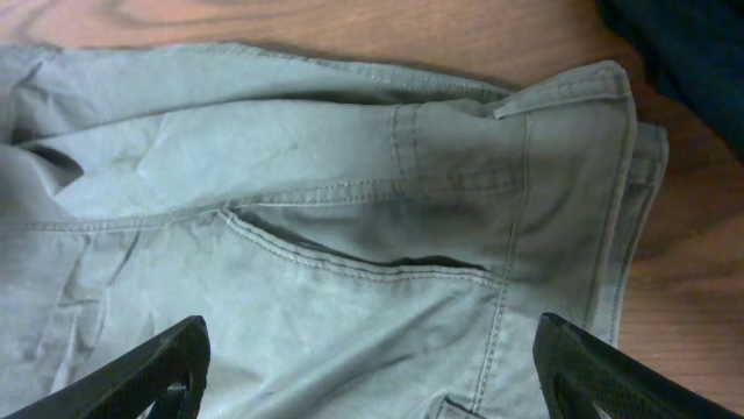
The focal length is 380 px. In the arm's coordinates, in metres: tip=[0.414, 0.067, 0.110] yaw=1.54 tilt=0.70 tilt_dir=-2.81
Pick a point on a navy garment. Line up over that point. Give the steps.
Navy garment: pixel (686, 33)
Spot straight below the gripper: (433, 316)
Gap right in the picture ≈ 0.120 m
Gap up in the picture ≈ 0.124 m
Picture right, in the arm's axes = (cos(yaw), sin(yaw)) = (cos(1.54), sin(1.54)) = (0.031, 1.000)
Picture up, in the arm's axes = (-sin(yaw), cos(yaw)) = (-1.000, 0.031)
Move = gap right × picture right + gap up × picture up = 0.120 × (0.031, 1.000) + 0.124 × (-1.000, 0.031) = (-0.120, 0.124) m
Target = tip + move = (0.414, 0.067) + (-0.120, 0.124) = (0.294, 0.191) m
Length of the move = √((-0.120)² + 0.124²) = 0.173 m
Lined up already (within 0.02 m)? 0.173 ≥ 0.02, so no
